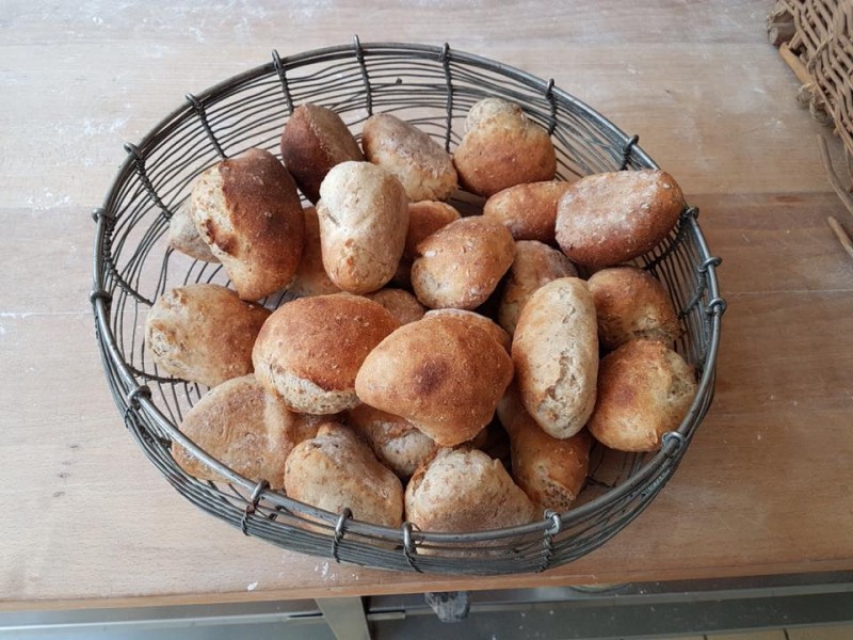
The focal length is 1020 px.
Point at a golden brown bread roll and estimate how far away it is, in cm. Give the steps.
Location: (437, 378)
Edge pixels: (358, 371), (509, 383)
Span in the image = √((509 - 358)² + (383 - 371)²) = 151 px
Actual span ≈ 8.9 cm
Distance from the camera = focal length × actual span / span in the image = 1020 × 8.9 / 151 = 60.1 cm
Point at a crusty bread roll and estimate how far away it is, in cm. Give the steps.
Location: (557, 356)
Edge pixels: (559, 280), (559, 437)
Span in the image = 437 - 280 = 157 px
Actual span ≈ 9.8 cm
Distance from the camera = focal length × actual span / span in the image = 1020 × 9.8 / 157 = 63.7 cm
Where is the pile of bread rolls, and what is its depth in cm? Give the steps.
Location: (423, 320)
Edge pixels: (150, 312), (679, 329)
Span in the image = √((679 - 150)² + (329 - 312)²) = 529 px
Actual span ≈ 34.6 cm
Distance from the camera = focal length × actual span / span in the image = 1020 × 34.6 / 529 = 66.7 cm
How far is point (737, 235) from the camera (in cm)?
85.0
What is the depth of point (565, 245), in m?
0.709
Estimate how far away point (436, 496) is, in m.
0.601
